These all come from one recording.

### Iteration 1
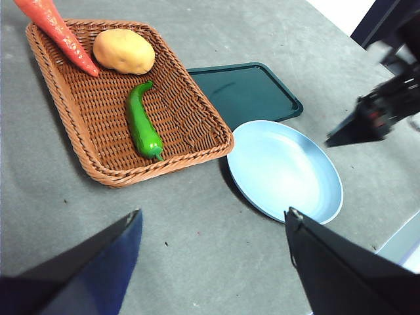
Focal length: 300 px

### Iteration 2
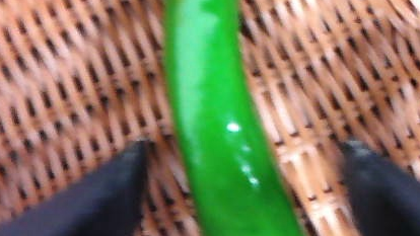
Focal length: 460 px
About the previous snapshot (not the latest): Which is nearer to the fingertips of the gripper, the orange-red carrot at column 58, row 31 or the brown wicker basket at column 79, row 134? the brown wicker basket
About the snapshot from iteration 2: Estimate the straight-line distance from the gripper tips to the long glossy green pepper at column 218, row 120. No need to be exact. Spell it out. two centimetres
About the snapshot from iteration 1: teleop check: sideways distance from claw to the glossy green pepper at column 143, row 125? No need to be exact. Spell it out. nine centimetres to the left
